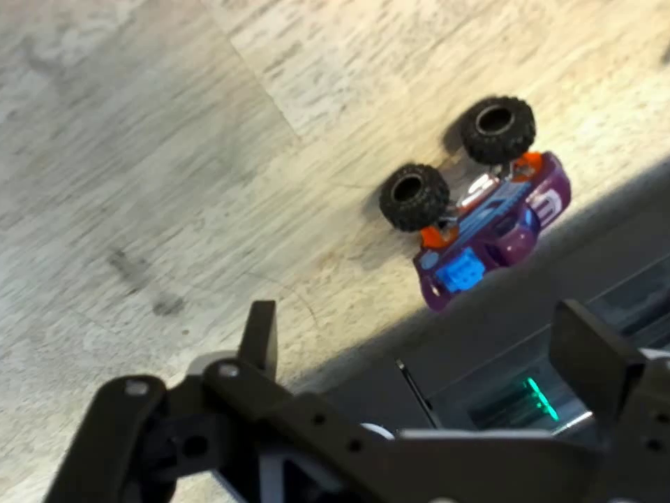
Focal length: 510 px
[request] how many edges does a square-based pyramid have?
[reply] 8 edges
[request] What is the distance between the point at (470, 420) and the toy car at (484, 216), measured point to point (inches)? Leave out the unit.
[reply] 4.4
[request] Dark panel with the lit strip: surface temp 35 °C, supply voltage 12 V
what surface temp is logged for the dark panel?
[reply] 35 °C
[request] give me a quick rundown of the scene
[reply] A purple toy truck with big black wheels is tipped on its side on a pale, wood-look floor. Next to it is a dark surface with a small green light, and black gripper parts fill the bottom of the frame.
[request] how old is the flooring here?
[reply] Can't tell its age from a photo
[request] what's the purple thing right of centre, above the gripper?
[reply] A toy monster truck
